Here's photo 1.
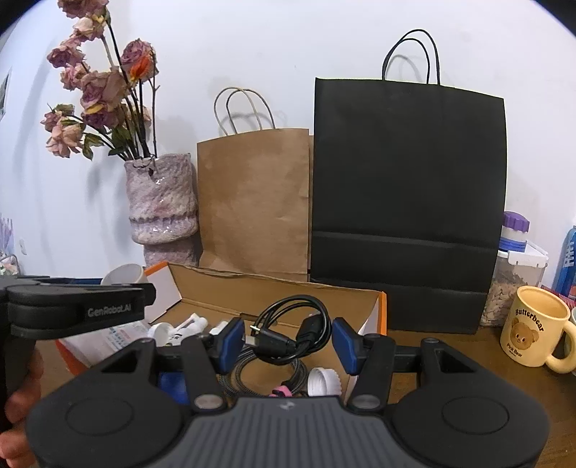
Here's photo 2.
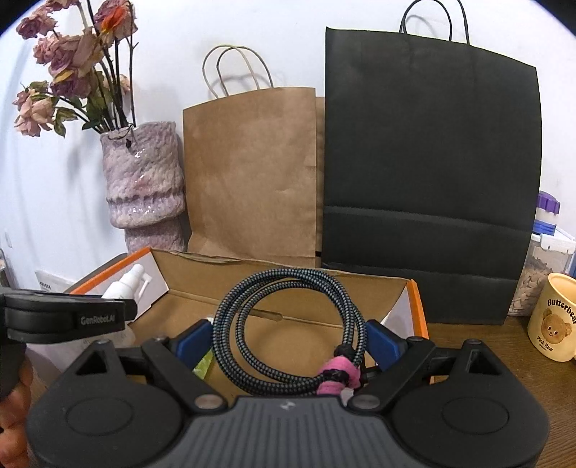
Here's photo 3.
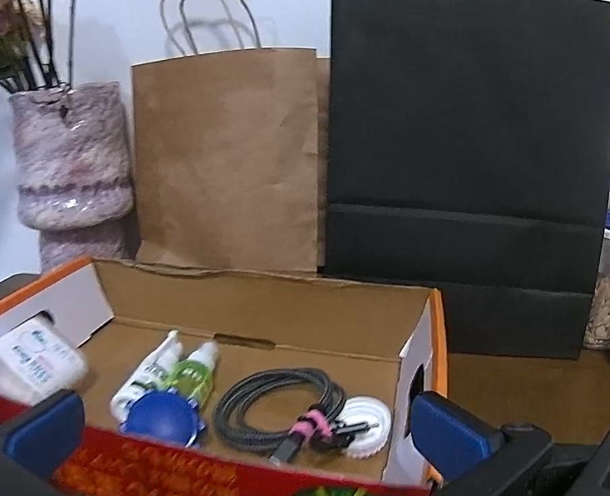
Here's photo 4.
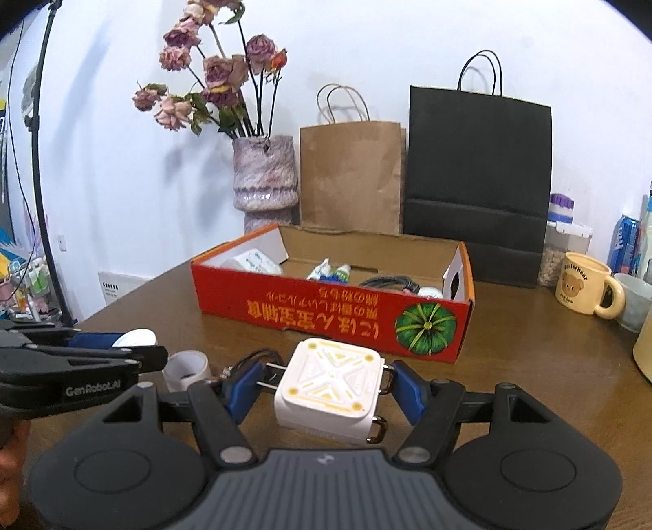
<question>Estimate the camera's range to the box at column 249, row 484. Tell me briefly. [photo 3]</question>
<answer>Looks like 0.21 m.</answer>
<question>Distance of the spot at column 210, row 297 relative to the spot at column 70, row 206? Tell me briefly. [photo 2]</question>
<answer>roughly 0.58 m</answer>
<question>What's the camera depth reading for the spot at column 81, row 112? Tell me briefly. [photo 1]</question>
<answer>Somewhere near 0.27 m.</answer>
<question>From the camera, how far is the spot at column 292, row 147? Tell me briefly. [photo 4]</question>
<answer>It's 0.56 m away.</answer>
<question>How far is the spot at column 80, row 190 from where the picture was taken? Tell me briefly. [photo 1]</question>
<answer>I'd say 0.62 m.</answer>
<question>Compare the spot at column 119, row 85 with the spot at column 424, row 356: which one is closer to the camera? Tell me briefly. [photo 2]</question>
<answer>The nearer one is the spot at column 424, row 356.</answer>
